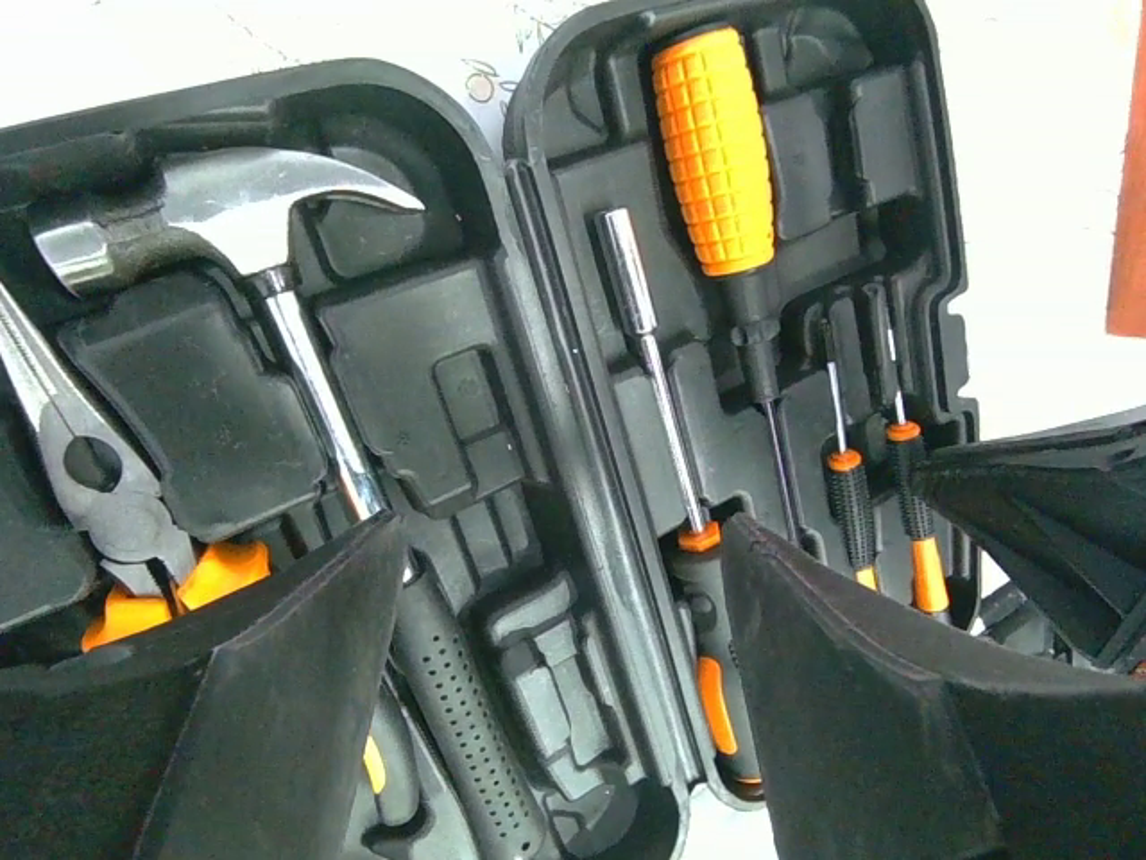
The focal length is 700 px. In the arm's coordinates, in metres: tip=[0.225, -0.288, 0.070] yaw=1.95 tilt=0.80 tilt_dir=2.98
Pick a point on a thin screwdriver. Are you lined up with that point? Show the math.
Thin screwdriver: at (905, 434)
Spot straight below the gripper: (496, 485)
Gap right in the image ~ 0.153 m
Gap up in the image ~ -0.001 m
Image right, in the arm's axes = (cos(yaw), sin(yaw)) = (cos(1.95), sin(1.95)) = (-0.370, 0.929)
Image up, in the arm's axes = (-sin(yaw), cos(yaw)) = (-0.929, -0.370)
Move = gap right * image right + gap up * image up = 0.153 * (-0.370, 0.929) + (-0.001) * (-0.929, -0.370) = (-0.056, 0.143) m
Target = tip + move = (0.225, -0.288) + (-0.056, 0.143) = (0.169, -0.145) m
Length of the move = sqrt((-0.056)**2 + 0.143**2) = 0.154 m
Lined up (within 0.02 m)? 0.154 >= 0.02, so no
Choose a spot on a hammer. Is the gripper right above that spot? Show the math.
Hammer: at (221, 205)
Spot straight below the gripper: (496, 485)
Gap right in the image ~ -0.059 m
Gap up in the image ~ 0.066 m
Image right, in the arm's axes = (cos(yaw), sin(yaw)) = (cos(1.95), sin(1.95)) = (-0.370, 0.929)
Image up, in the arm's axes = (-sin(yaw), cos(yaw)) = (-0.929, -0.370)
Move = gap right * image right + gap up * image up = -0.059 * (-0.370, 0.929) + 0.066 * (-0.929, -0.370) = (-0.039, -0.079) m
Target = tip + move = (0.225, -0.288) + (-0.039, -0.079) = (0.186, -0.367) m
Length of the move = sqrt((-0.039)**2 + (-0.079)**2) = 0.088 m
Lined up (within 0.02 m)? 0.088 >= 0.02, so no
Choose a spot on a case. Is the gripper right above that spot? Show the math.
Case: at (495, 389)
Spot straight below the gripper: (496, 485)
Gap right in the image ~ -0.001 m
Gap up in the image ~ 0.025 m
Image right, in the arm's axes = (cos(yaw), sin(yaw)) = (cos(1.95), sin(1.95)) = (-0.370, 0.929)
Image up, in the arm's axes = (-sin(yaw), cos(yaw)) = (-0.929, -0.370)
Move = gap right * image right + gap up * image up = -0.001 * (-0.370, 0.929) + 0.025 * (-0.929, -0.370) = (-0.023, -0.010) m
Target = tip + move = (0.225, -0.288) + (-0.023, -0.010) = (0.202, -0.298) m
Length of the move = sqrt((-0.023)**2 + (-0.010)**2) = 0.025 m
Lined up (within 0.02 m)? 0.025 >= 0.02, so no
